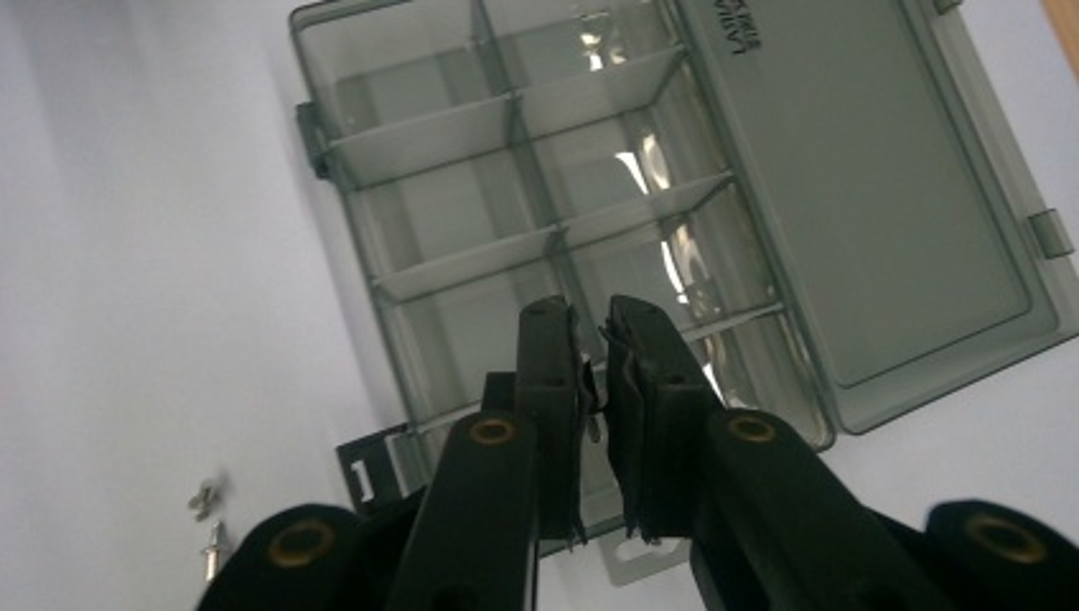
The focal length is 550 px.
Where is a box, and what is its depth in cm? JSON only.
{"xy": [510, 255], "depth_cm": 19.7}
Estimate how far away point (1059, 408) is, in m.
0.230
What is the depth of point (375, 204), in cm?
21.8
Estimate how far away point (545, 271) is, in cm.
21.9
